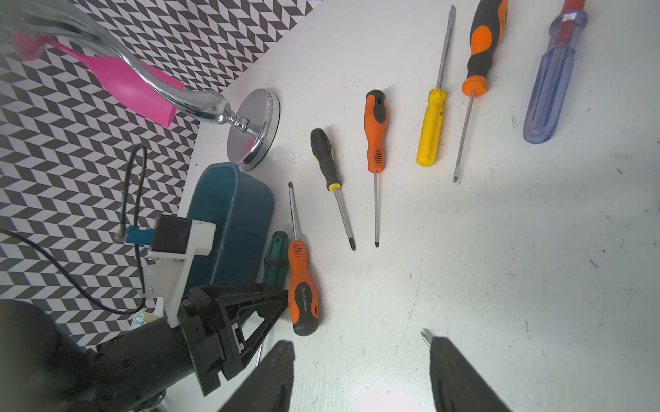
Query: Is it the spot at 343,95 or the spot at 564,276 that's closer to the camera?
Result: The spot at 564,276
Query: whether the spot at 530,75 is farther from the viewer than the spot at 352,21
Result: No
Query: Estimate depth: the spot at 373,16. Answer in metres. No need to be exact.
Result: About 0.30 meters
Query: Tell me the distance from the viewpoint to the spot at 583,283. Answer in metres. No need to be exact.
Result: About 0.14 meters
